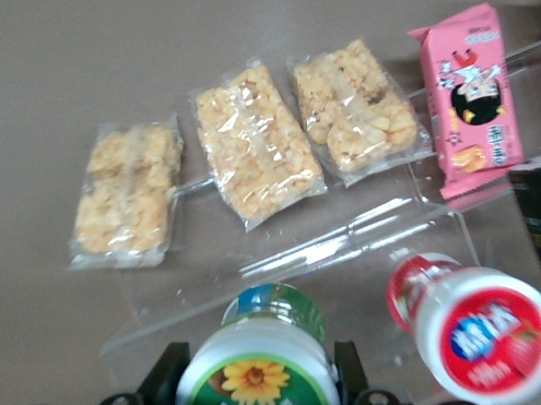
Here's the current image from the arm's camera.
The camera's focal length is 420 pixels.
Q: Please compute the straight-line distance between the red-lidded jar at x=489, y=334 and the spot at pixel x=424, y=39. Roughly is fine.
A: About 20 centimetres.
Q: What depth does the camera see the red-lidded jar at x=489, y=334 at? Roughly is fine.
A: The depth is 16 centimetres.
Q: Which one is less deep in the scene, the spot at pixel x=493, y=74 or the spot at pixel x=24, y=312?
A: I'd say the spot at pixel x=493, y=74.
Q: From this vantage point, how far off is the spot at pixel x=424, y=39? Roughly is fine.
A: It's about 28 centimetres away.
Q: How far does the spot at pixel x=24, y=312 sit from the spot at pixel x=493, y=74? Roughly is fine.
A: Close to 40 centimetres.
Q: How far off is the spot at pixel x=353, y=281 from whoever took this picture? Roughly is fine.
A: Estimated at 33 centimetres.
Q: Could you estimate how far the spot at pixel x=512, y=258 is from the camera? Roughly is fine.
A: 33 centimetres or so.
